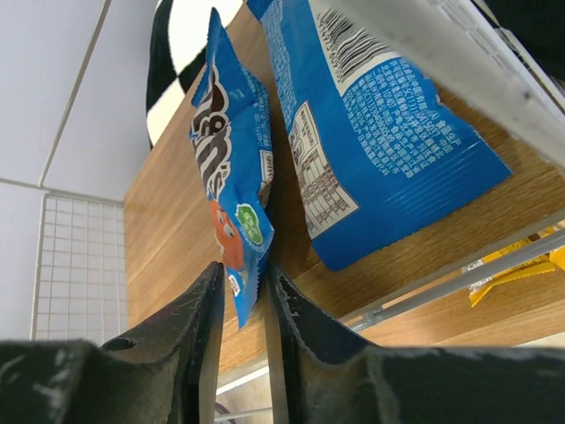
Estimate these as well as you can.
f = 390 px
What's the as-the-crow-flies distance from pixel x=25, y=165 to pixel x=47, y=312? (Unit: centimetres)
Roughly 40.8 cm
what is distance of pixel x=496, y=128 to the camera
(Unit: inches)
Roughly 4.1 in
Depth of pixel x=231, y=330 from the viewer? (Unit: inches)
Roughly 7.5 in
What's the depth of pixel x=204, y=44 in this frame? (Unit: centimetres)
Roughly 41.4 cm
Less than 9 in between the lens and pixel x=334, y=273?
Yes
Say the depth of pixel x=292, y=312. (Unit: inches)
Roughly 3.7 in
